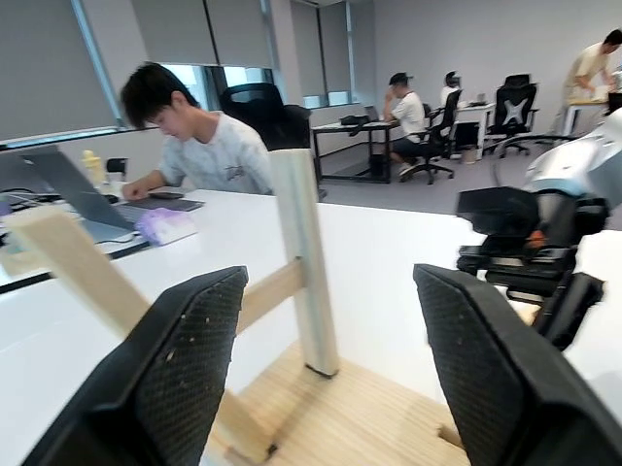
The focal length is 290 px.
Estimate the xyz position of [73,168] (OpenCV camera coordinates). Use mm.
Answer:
(-574, -197, 683)

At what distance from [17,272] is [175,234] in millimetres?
326

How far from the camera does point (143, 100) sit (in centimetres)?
94.8

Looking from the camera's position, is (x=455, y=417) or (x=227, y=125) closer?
(x=455, y=417)

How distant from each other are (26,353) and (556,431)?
569 millimetres

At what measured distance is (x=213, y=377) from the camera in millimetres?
76

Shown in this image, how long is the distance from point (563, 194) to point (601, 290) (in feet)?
0.30

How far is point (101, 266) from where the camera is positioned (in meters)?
0.15

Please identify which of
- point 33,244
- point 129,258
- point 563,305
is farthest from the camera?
point 129,258

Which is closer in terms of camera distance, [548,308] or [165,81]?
[548,308]

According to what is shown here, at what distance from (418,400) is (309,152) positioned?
0.23 m

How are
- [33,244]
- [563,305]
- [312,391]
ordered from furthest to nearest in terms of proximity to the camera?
1. [312,391]
2. [563,305]
3. [33,244]

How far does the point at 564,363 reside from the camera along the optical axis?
0.05 metres

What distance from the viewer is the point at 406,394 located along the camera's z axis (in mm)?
266

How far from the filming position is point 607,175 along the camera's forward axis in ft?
0.83

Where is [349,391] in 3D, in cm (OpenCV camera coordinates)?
(2.6, 12.9, 27.5)

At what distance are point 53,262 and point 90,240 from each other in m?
0.02

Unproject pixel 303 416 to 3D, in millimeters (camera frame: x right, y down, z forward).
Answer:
(-15, 142, 258)

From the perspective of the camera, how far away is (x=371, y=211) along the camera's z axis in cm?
76.5

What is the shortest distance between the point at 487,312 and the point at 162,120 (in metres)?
1.18

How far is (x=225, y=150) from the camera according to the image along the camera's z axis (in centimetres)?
112.7

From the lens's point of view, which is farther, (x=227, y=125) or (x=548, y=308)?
(x=227, y=125)

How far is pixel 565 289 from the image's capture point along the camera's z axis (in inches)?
8.35
